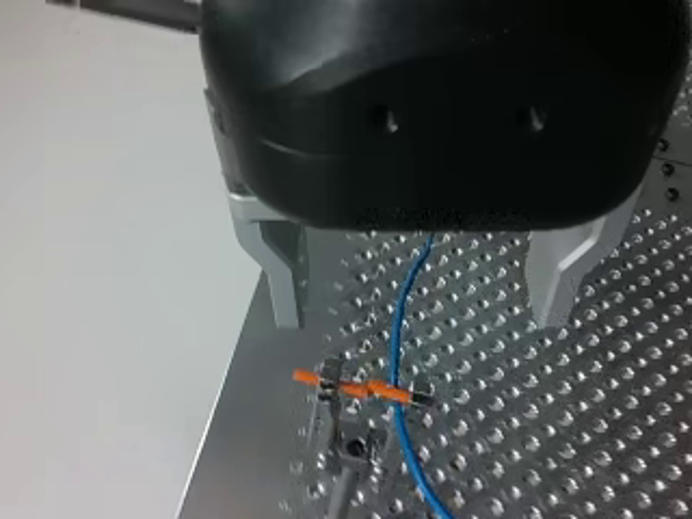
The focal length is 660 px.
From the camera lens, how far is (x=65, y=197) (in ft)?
1.468

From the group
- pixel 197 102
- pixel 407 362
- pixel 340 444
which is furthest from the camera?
pixel 197 102

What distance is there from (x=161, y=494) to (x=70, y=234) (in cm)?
18.6

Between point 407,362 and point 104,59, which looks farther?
point 104,59

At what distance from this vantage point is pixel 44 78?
537 millimetres

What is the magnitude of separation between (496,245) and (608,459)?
0.525 ft

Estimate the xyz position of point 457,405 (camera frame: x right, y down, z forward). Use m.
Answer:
(0.063, 0.083, 0.369)

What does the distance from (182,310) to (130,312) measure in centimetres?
2.9

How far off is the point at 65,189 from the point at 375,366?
0.243m

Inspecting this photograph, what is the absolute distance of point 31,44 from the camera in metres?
0.568

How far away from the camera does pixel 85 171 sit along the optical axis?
0.466 metres

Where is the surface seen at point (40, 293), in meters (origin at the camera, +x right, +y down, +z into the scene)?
(-0.180, 0.020, 0.395)

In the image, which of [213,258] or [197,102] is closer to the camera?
[213,258]

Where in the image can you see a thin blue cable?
(398, 316)

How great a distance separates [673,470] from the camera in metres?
0.359

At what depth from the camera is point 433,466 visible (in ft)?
1.127

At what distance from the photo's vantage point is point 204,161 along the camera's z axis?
19.03 inches

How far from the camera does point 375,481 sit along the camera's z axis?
0.335 m
